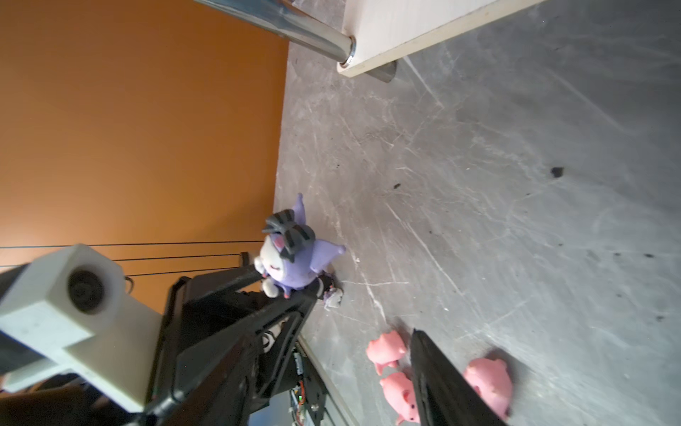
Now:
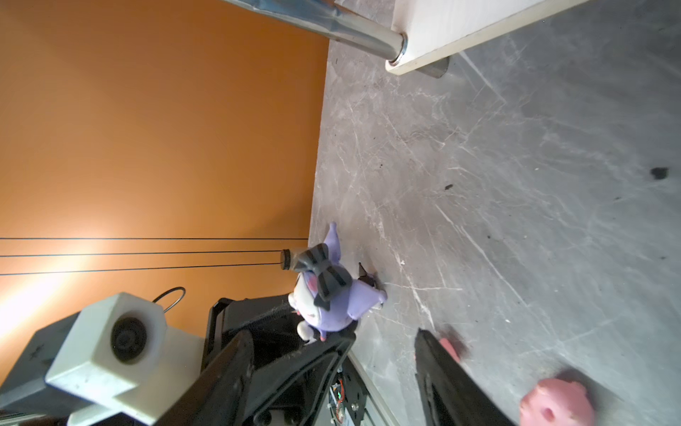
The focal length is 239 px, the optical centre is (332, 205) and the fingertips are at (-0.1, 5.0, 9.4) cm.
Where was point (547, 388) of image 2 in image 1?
[475, 367]
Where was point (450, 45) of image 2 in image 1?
[392, 51]
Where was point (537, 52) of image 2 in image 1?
[467, 62]
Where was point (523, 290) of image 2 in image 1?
[458, 280]
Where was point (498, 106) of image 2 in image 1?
[437, 111]
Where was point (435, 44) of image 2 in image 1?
[379, 49]
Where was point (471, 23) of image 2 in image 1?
[408, 30]
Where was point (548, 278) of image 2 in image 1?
[477, 267]
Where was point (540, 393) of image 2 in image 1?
[470, 373]
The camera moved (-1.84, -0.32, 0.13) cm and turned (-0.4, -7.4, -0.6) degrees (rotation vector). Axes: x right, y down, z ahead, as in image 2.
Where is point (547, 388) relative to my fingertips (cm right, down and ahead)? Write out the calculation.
Match in image 1: (475, 367)
Lens distortion: small
With the camera's turn undone = (475, 367) rotated by (0.4, 7.4, 0.6) degrees = (518, 381)
Disparity in x = 518 - 547 = -29 px
Pixels from centre = 518 - 332 = 186 px
Depth = (focal length × move right - pixels from centre × move ahead) / disparity = (239 × (-1.84) - 186 × 0.13) / (-29) = (-439.76 - 24.18) / (-29) = -463.94 / (-29) = 16.0 cm
Right of the camera ≈ 14.4 cm
Down from the camera ≈ 11.5 cm
Offset = (right, down, depth) - fingertips = (14.4, 11.5, 16.0) - (-0.1, 5.0, 9.4) = (14.5, 6.5, 6.6) cm
Would the fingertips close on that exact spot? no
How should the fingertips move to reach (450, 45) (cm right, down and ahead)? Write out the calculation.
Match in image 1: (392, 51)
Lens distortion: small
With the camera's turn undone = (392, 51) rotated by (0.4, 7.4, 0.6) degrees = (428, 43)
Disparity in x = 428 - 450 = -22 px
Pixels from centre = 428 - 332 = 96 px
Depth = (focal length × move right - pixels from centre × move ahead) / disparity = (239 × (-1.84) - 96 × 0.13) / (-22) = (-439.76 - 12.48) / (-22) = -452.24 / (-22) = 20.6 cm
Right of the camera ≈ 10.1 cm
Down from the camera ≈ -13.0 cm
Offset = (right, down, depth) - fingertips = (10.1, -13.0, 20.6) - (-0.1, 5.0, 9.4) = (10.2, -18.0, 11.2) cm
Would the fingertips close on that exact spot? no
